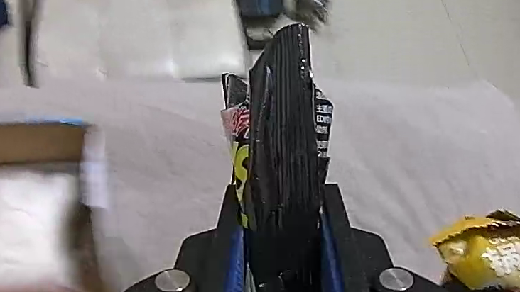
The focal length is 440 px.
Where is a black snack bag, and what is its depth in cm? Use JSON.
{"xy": [285, 169], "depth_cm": 10.2}
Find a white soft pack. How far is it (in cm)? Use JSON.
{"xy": [20, 240], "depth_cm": 28.0}
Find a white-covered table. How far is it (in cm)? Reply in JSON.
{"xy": [418, 141], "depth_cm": 48.5}
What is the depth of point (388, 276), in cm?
7.5
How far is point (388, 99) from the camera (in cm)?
50.1
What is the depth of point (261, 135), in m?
0.104
